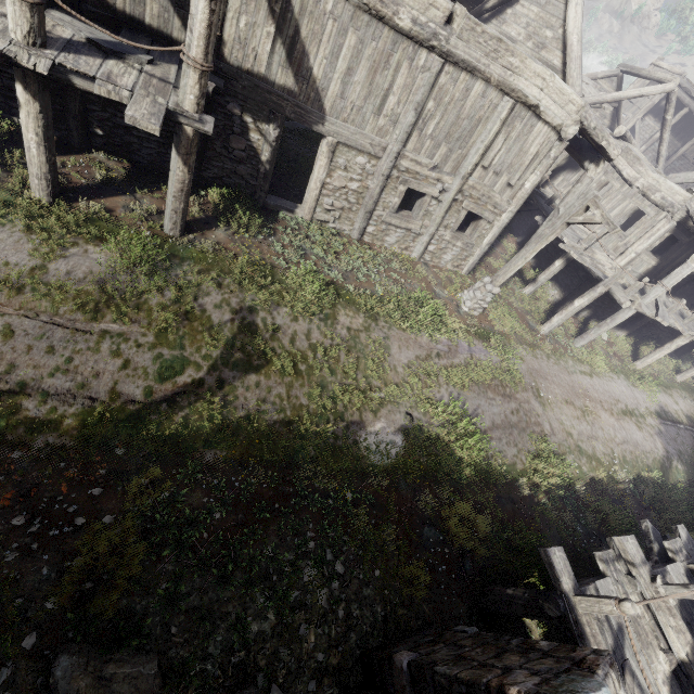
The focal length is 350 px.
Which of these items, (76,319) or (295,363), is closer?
(76,319)

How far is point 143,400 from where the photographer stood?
18.6ft

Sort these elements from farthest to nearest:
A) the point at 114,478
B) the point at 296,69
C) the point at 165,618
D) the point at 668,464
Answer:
the point at 668,464 → the point at 296,69 → the point at 114,478 → the point at 165,618

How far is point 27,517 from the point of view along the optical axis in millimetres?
4414

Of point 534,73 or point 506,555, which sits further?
point 534,73

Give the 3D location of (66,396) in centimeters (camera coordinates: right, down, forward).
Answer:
(-422, 74, 522)

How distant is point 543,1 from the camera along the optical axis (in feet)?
36.9

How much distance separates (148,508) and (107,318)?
3.36m

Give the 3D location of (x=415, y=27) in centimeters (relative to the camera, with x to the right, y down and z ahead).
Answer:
(151, -699, 759)

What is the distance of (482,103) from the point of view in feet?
29.7

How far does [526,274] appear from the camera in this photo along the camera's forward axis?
17078 mm

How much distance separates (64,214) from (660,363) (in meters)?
26.1

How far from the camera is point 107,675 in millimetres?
3885

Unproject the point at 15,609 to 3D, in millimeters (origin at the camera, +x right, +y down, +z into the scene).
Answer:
(-3822, 3034, 4004)

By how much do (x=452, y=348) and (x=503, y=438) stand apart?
2.82 meters

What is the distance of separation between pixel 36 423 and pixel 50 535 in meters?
1.53

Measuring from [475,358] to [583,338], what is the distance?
25.0 feet

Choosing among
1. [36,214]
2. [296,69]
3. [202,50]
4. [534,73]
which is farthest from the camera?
[534,73]

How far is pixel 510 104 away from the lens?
9.07 meters

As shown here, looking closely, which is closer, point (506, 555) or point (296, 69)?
point (506, 555)

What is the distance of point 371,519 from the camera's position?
6523 millimetres

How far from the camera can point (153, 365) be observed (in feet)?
19.8

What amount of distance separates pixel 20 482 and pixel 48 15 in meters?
7.68
